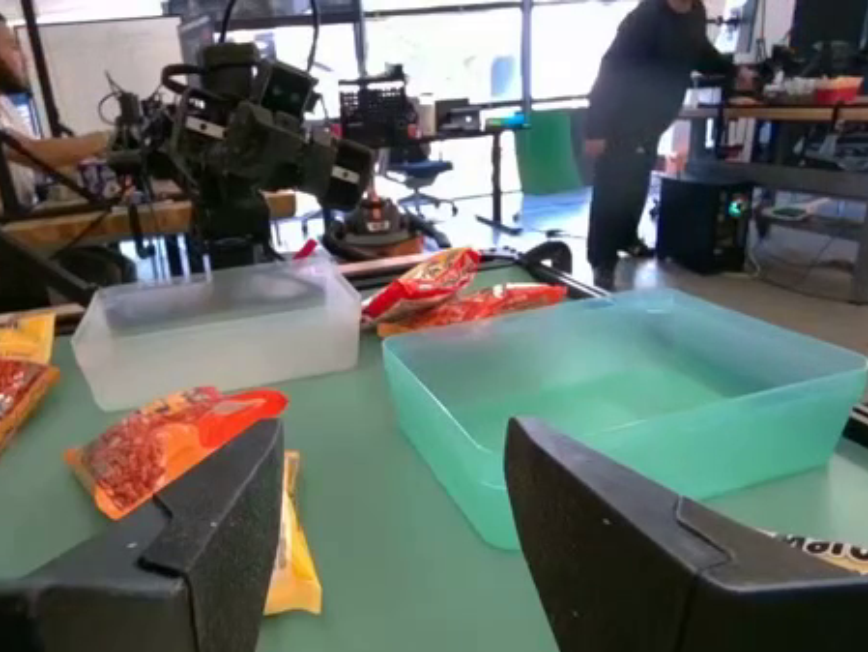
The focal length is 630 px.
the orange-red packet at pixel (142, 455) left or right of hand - Left
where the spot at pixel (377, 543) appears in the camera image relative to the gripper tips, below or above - Below
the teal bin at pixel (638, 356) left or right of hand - Right
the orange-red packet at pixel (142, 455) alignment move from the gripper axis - Left by 13 centimeters, then down by 13 centimeters
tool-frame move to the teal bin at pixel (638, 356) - Right by 22 centimeters, then down by 12 centimeters, then forward by 37 centimeters
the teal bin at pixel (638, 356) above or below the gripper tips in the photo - Above
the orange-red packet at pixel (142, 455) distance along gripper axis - 22 centimeters
